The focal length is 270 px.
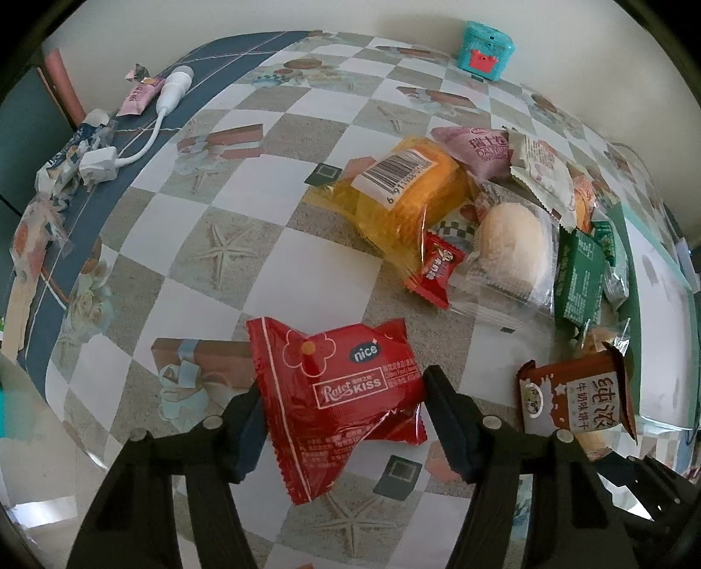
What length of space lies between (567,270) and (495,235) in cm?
6.8

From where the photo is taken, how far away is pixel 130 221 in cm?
16.6

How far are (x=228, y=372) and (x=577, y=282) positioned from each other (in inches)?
9.02

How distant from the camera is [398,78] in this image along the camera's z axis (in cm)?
24.3

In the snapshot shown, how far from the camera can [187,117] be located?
0.212 meters

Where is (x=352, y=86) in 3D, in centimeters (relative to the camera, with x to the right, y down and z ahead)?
(0.3, -23.8, 22.9)

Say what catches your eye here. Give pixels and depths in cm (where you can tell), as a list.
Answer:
- round bun (513, 241): 12.8 cm
- teal box (484, 48)
- white cable (154, 135)
- orange cake (408, 193): 12.3 cm

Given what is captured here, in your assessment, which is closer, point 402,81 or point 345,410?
point 345,410

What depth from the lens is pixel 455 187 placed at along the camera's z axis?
0.148m

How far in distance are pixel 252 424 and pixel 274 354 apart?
0.028 m

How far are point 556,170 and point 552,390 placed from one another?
0.151 metres

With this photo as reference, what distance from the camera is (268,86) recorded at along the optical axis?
9.00 inches

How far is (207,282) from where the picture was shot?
15.3cm

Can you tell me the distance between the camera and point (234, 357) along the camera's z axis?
0.140 m

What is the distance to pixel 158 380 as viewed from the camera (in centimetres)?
13.2

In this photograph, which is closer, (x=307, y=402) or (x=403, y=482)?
(x=307, y=402)

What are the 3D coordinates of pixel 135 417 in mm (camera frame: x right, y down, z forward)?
(-140, 77, 122)

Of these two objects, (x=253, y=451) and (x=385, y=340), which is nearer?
(x=253, y=451)
